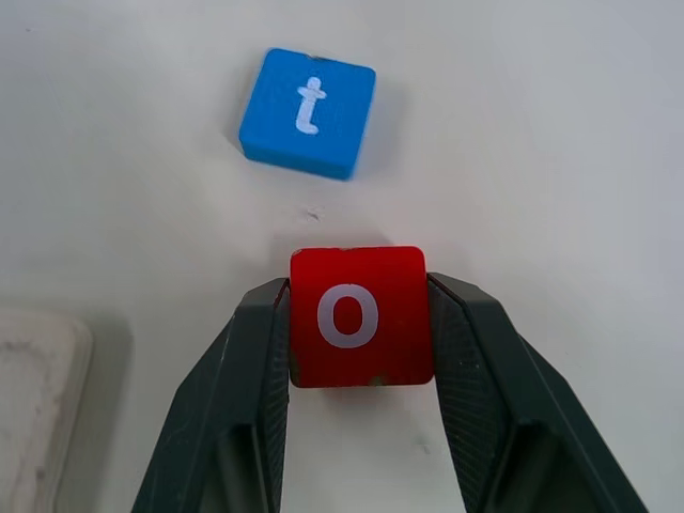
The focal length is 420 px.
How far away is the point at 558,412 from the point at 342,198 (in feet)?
0.256

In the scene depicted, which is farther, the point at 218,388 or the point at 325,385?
the point at 325,385

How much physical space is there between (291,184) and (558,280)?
79 mm

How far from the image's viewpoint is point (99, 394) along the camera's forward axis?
0.098 meters

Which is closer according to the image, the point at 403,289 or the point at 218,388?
the point at 218,388

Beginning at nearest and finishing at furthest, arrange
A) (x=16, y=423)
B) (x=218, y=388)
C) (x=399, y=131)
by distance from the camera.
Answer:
(x=218, y=388), (x=16, y=423), (x=399, y=131)

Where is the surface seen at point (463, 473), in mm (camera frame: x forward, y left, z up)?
(74, -23, -39)

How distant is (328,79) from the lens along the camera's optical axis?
0.116 metres

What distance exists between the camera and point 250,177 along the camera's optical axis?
0.403 feet

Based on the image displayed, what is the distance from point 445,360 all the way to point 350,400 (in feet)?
0.106

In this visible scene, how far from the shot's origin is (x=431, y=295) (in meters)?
0.093

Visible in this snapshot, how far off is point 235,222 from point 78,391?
5.6cm

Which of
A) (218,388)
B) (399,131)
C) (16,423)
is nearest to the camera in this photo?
(218,388)

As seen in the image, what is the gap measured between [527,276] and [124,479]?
11.3cm

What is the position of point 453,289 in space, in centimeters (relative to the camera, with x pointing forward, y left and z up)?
(8.7, -2.4, -0.7)

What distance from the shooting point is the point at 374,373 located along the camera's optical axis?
9.2 centimetres

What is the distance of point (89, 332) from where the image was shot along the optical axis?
0.102 meters

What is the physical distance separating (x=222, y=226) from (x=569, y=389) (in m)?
0.092

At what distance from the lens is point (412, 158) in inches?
4.96

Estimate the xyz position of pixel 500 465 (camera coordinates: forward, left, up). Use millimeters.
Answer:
(62, -25, -31)

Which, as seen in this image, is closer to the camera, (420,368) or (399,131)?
(420,368)

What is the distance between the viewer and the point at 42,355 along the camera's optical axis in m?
0.096

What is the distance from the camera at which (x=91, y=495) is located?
0.092 meters
